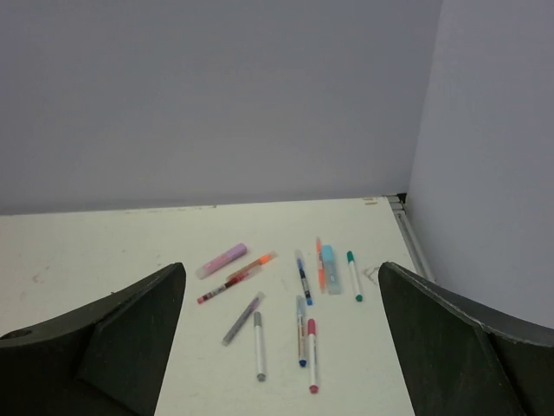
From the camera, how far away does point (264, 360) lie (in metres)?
0.547

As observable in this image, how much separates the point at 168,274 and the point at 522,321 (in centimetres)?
11.1

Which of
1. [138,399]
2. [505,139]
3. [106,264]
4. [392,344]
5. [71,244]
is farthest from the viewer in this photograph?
[71,244]

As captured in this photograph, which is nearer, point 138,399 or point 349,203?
point 138,399

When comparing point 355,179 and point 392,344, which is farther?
point 355,179

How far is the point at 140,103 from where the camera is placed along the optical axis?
29.43 inches

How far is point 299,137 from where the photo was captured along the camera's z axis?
79.6cm

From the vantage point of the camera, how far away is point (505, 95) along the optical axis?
1.531 feet

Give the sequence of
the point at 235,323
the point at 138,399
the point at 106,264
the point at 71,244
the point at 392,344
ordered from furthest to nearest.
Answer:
the point at 71,244, the point at 106,264, the point at 235,323, the point at 392,344, the point at 138,399

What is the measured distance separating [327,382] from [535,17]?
557mm

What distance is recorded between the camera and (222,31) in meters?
0.660

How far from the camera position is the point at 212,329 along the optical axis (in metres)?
0.597

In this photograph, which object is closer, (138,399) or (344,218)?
(138,399)

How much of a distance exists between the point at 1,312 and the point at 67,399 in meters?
0.792

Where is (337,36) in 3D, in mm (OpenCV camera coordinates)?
(105, -348, 667)

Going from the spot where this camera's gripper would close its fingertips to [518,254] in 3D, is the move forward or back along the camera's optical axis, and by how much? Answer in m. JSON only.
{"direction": "forward", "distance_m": 0.292}

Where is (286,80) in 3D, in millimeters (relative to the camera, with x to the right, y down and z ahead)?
(4, -281, 717)

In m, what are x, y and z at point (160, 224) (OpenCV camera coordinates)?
(-0.304, 0.028, 0.838)

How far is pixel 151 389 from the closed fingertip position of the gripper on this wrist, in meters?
0.070

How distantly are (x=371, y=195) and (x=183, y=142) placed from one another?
49.1 centimetres

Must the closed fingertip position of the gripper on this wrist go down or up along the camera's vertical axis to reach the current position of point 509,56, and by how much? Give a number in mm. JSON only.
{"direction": "up", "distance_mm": 231}

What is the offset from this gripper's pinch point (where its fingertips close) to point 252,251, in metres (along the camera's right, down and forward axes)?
(-0.067, 0.065, 0.594)

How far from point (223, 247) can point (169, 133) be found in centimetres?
29.5

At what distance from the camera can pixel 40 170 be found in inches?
33.49

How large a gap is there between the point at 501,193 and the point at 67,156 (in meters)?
0.916

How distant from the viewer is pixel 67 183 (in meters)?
0.874

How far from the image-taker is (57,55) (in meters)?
0.687
